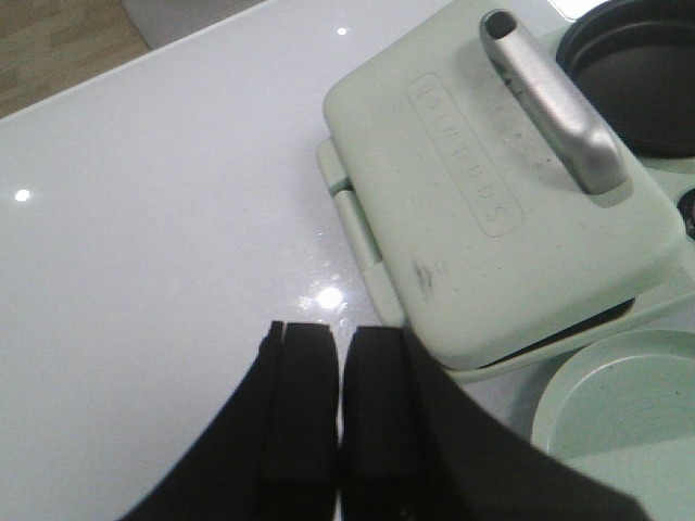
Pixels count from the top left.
Depth ordering question: the lid seen at 489,185 in front of the point at 205,48 relative to the camera? True or false?
true
What's the depth of the point at 257,304 in this frame (cm)?
about 47.8 cm
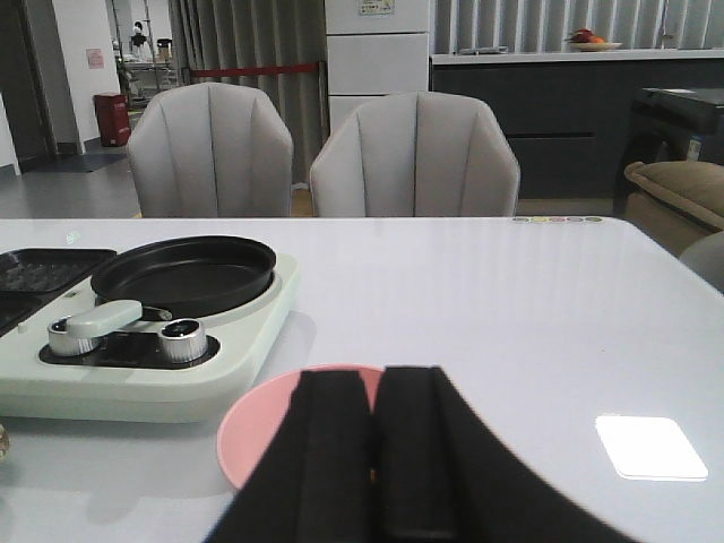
Depth ordering question: the point at 431,200 in front of the pink bowl seen at 255,424 relative to the camera? True or false?
false
What's the depth of the point at 381,496 in this frame (cm)?
about 8.1 cm
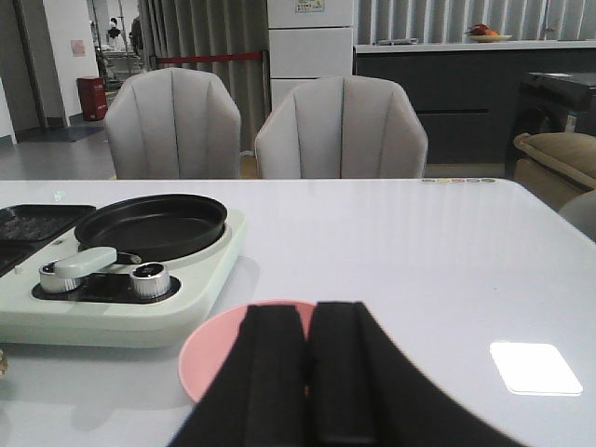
Depth ordering question: the point at 407,128 in front of the point at 552,407 relative to the camera? True or false?
false
What's the depth of the pink bowl seen at 215,349 in this frame (cm)?
about 35.8 cm
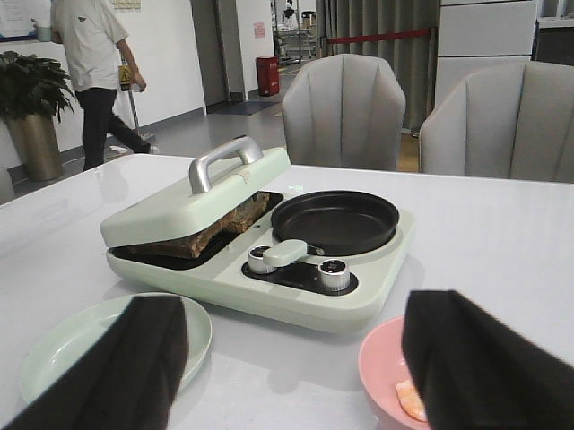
Depth ordering question: the point at 408,213 in front of the point at 358,381 relative to the camera? True or false?
false
What's the depth of the pink bowl seen at 381,377 in this frame (cm)?
about 37.8 cm
